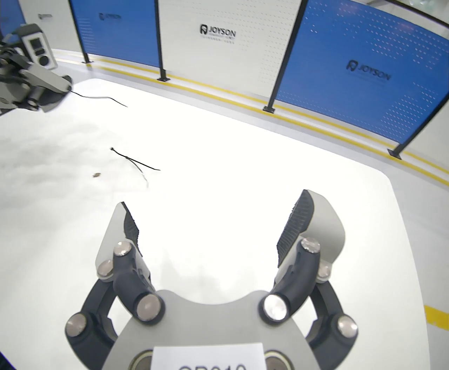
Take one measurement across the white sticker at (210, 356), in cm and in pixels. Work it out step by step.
True size ≈ 3.3 cm
Edge pixels: (152, 356), (264, 356)
Apparent size = 264 - 152 = 112 px
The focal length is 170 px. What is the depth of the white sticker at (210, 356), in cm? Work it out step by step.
Distance = focal length * true size / apparent size = 170 * 3.3 / 112 = 5.0 cm
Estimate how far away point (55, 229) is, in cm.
23.8
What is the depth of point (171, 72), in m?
2.05
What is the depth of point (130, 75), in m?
2.16
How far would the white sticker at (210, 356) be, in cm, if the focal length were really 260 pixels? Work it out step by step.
Distance = focal length * true size / apparent size = 260 * 3.3 / 112 = 7.7 cm
